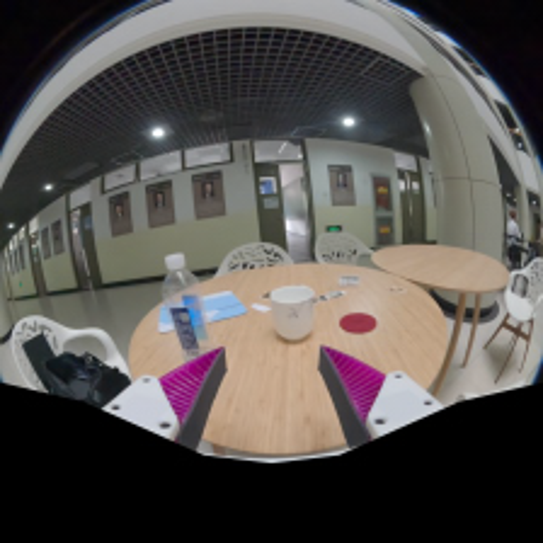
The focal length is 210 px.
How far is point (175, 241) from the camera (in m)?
3.866
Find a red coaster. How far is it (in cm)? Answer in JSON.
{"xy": [357, 321], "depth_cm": 46.0}
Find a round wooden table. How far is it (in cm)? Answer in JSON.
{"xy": [267, 389], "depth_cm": 29.4}
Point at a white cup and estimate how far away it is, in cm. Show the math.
Location: (292, 311)
Edges: (272, 313), (311, 313)
Apparent size = 311 - 272 = 39 px
Real size ≈ 7.4 cm
Depth = focal length × real size / apparent size = 210 × 7.4 / 39 = 39.8 cm
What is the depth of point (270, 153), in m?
3.859
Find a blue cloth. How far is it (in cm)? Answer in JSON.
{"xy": [214, 311], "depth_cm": 59.3}
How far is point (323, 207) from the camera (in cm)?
418.2
